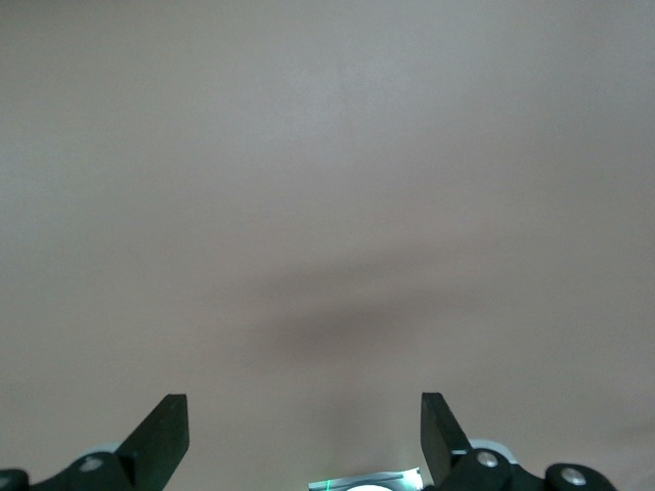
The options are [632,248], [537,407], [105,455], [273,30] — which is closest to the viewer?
[105,455]

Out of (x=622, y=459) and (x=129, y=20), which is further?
(x=622, y=459)

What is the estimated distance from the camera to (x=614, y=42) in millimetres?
521

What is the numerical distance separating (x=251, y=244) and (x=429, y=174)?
284 mm

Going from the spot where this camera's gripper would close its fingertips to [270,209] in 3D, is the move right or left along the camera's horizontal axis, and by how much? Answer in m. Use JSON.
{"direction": "left", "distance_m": 0.079}

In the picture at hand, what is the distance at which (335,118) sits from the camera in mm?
557

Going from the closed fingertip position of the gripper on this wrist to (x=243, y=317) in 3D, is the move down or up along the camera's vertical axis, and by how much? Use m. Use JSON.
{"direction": "down", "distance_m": 0.045}

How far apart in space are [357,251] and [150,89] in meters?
0.375

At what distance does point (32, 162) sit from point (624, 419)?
1.021 metres

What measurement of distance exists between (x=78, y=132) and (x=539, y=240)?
0.698 metres

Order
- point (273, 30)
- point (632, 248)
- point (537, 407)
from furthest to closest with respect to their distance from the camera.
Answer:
point (537, 407) → point (632, 248) → point (273, 30)

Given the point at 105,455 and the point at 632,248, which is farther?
the point at 632,248

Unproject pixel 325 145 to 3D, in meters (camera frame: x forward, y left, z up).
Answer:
(0.567, 0.007, 0.149)

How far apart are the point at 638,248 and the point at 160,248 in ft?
2.373

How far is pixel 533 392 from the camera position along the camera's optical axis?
0.644m

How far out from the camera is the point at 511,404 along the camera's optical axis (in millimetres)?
650

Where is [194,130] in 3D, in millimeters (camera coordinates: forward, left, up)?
(570, 196, 173)

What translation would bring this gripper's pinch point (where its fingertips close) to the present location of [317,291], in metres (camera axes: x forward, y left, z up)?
(0.453, 0.010, -0.002)

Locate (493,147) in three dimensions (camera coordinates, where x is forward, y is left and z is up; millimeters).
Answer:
(558, -230, 144)

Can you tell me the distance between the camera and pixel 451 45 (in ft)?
1.732

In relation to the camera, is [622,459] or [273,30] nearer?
[273,30]

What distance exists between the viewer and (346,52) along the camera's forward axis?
53.5cm

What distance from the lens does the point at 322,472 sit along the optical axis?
0.688m

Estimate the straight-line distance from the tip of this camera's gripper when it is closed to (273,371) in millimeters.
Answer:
510

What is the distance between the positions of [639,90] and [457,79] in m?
0.245

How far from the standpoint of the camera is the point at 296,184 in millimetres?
584

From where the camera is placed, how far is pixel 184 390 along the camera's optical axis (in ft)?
2.155
